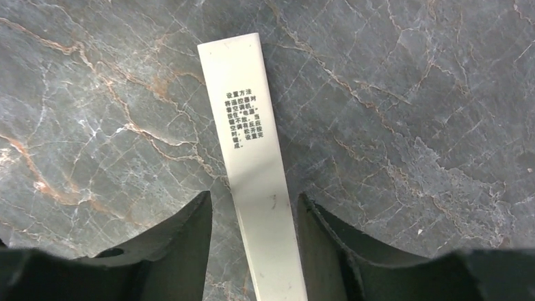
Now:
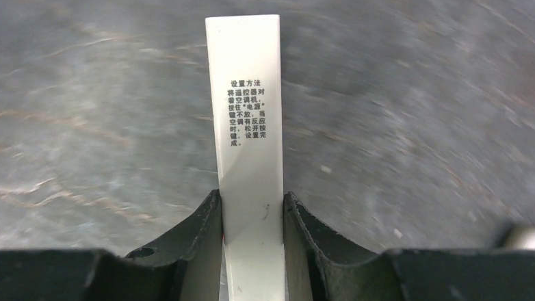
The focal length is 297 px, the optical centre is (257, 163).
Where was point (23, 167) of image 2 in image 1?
[179, 123]
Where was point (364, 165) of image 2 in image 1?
[453, 241]
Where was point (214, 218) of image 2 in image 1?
on the gripper
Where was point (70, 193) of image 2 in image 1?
[203, 160]
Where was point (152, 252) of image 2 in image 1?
on the gripper
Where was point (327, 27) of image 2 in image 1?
[480, 113]
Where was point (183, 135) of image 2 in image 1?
[319, 152]
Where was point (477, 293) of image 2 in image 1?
on the gripper
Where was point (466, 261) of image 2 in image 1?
on the gripper
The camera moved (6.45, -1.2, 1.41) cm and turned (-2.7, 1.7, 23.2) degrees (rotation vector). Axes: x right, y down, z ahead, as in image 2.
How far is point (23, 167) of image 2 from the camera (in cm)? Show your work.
In image 1: (179, 123)
Lens distortion: small
With the camera's turn undone = (179, 123) rotated by (2.7, -1.7, -23.2) degrees = (157, 145)
Parallax in x = 157 - 23 = 134 px
Pixels from centre = 157 - 257 = -100 px
Depth = (focal length * move right - pixels from centre * move ahead) / parallax = (297 * 6.45 - (-100) * 1.41) / 134 = (1915.65 - (-141)) / 134 = 2056.65 / 134 = 15.3 cm
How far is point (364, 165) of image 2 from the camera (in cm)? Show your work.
In image 1: (453, 241)
Lens distortion: small
With the camera's turn undone = (453, 241) rotated by (2.7, -1.7, -23.2) degrees = (452, 146)
Parallax in x = 452 - 364 = 88 px
Pixels from centre = 452 - 257 = 195 px
Depth = (focal length * move right - pixels from centre * move ahead) / parallax = (297 * 6.45 - 195 * 1.41) / 88 = (1915.65 - 274.95) / 88 = 1640.7 / 88 = 18.6 cm
